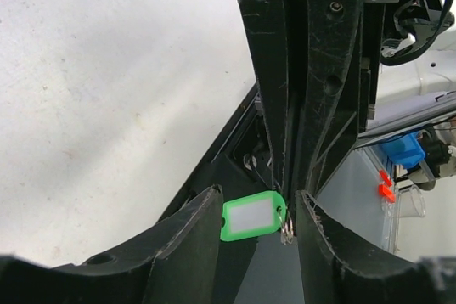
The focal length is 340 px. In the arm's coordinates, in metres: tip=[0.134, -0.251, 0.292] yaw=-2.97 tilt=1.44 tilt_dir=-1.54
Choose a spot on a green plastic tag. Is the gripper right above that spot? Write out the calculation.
Green plastic tag: at (254, 216)
Spot straight below the gripper: (49, 264)
Error right in the picture ≈ 0.020 m
Error up in the picture ≈ 0.000 m
Picture right, in the arm's axes = (cos(yaw), sin(yaw)) = (cos(-2.97), sin(-2.97)) = (-0.985, -0.171)
Picture up, in the arm's axes = (-sin(yaw), cos(yaw)) = (0.171, -0.985)
Move = error right × picture right + error up × picture up = 0.020 × (-0.985, -0.171) + 0.000 × (0.171, -0.985) = (-0.020, -0.003) m
New position = tip + move = (0.134, -0.251) + (-0.020, -0.003) = (0.114, -0.254) m
Distance to move = √((-0.020)² + (-0.003)²) = 0.02022 m
Lined up (within 0.02 m)? 0.02022 ≥ 0.02, so no
